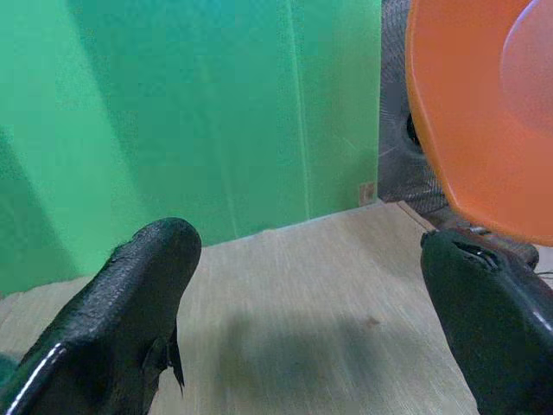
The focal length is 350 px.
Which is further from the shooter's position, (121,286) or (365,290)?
(365,290)

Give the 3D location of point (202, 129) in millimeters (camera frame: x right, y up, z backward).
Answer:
(-72, 72, -330)

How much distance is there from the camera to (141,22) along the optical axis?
0.276m

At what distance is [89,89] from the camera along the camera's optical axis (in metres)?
0.289

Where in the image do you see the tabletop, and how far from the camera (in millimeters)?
(301, 311), 284 millimeters

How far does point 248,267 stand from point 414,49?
0.231 metres

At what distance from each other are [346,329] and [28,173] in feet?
0.983

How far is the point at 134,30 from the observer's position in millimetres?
278

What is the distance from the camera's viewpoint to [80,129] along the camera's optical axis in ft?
0.990

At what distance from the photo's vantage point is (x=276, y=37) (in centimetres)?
30.9

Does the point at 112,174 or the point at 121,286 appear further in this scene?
the point at 112,174

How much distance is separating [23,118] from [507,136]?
0.362 metres

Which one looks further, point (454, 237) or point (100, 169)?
point (100, 169)

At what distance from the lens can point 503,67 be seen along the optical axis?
0.226 m

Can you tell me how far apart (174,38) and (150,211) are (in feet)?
0.538

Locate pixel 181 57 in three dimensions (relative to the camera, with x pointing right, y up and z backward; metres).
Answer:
(-0.082, 0.126, -0.296)

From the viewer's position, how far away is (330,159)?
38.7 centimetres

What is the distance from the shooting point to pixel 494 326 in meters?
0.069
